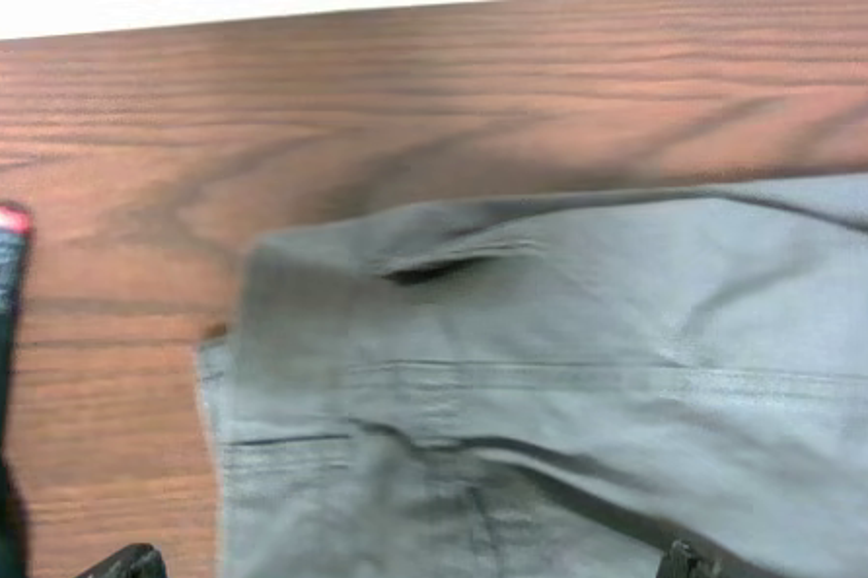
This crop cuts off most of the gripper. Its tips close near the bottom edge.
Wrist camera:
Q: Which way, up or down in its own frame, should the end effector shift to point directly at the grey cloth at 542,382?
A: down
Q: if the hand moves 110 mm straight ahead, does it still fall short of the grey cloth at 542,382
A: yes
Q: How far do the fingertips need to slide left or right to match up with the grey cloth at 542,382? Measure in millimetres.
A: 54 mm to the right
